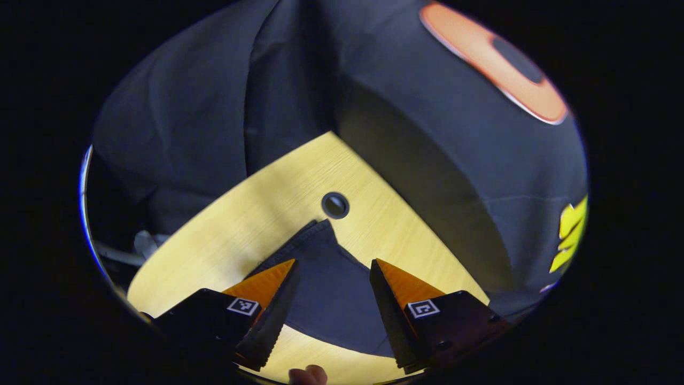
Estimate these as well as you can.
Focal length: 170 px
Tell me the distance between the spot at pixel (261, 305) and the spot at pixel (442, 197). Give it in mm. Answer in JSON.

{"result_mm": 377}

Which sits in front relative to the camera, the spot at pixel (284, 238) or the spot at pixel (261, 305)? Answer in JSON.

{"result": "spot at pixel (261, 305)"}

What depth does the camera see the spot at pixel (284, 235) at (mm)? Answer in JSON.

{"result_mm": 297}

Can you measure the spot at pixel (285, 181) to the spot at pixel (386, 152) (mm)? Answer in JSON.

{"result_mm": 226}

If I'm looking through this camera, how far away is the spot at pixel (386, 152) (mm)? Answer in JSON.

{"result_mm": 346}

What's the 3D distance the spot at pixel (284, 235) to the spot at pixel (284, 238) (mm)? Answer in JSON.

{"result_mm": 6}

